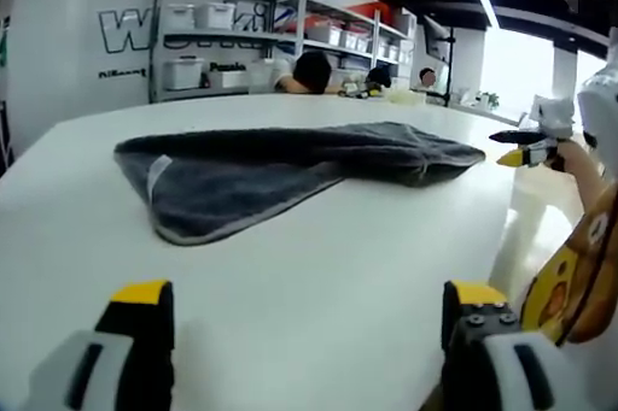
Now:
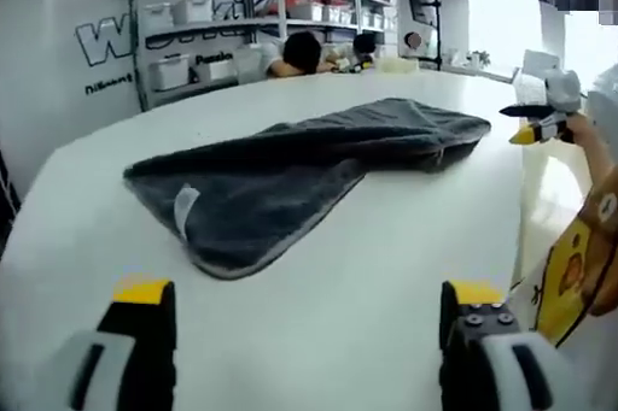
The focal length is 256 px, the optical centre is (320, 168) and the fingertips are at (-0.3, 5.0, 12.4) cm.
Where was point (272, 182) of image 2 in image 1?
[250, 172]
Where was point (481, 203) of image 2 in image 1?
[459, 220]
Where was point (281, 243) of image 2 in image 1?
[241, 222]
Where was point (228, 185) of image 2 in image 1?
[209, 168]
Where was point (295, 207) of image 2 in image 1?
[263, 194]
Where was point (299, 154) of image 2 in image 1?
[282, 152]
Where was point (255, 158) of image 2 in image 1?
[239, 150]
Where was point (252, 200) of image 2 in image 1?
[226, 183]
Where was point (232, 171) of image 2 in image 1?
[216, 159]
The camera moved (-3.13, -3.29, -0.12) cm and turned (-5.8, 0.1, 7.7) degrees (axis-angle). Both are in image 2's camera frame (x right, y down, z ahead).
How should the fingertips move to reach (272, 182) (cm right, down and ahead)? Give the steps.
Match in image 1: (250, 172)
Lens distortion: small
Without the rotation = (250, 172) rotated by (5.8, -0.1, -7.7) degrees = (249, 156)
Parallax in y = 156 - 182 = -26 px
Pixels from centre = 156 - 168 = -12 px
Depth = (focal length * move down - pixels from centre * move ahead) / parallax = (256 * (-3.29) - (-12) * (-0.12)) / (-26) = (-842.24 - 1.44) / (-26) = -843.68 / (-26) = 32.4 cm
Right of the camera = (x - centre x) * depth / focal length = (272 - 320) * 32.4 / 256 = -6.1 cm
Down from the camera = (y - centre y) * depth / focal length = (182 - 168) * 32.4 / 256 = 1.8 cm
Offset = (right, down, depth) - fingertips = (-6.1, 1.8, 32.4) - (-0.3, 5.0, 12.4) = (-5.8, -3.2, 20.0) cm
Between the fingers? no
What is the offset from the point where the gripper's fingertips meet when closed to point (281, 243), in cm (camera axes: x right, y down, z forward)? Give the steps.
Match in image 1: (241, 222)
Lens distortion: small
Without the rotation = (241, 222) rotated by (5.8, -0.1, -7.7) degrees = (248, 205)
Parallax in y = 205 - 243 = -38 px
Pixels from centre = 205 - 168 = 37 px
Depth = (focal length * move down - pixels from centre * move ahead) / parallax = (256 * (-3.29) - 37 * (-0.12)) / (-38) = (-842.24 - (-4.44)) / (-38) = -837.8 / (-38) = 22.0 cm
Right of the camera ≈ -3.5 cm
Down from the camera ≈ 6.8 cm
Offset = (right, down, depth) - fingertips = (-3.5, 6.8, 22.0) - (-0.3, 5.0, 12.4) = (-3.2, 1.8, 9.6) cm
Between the fingers? no
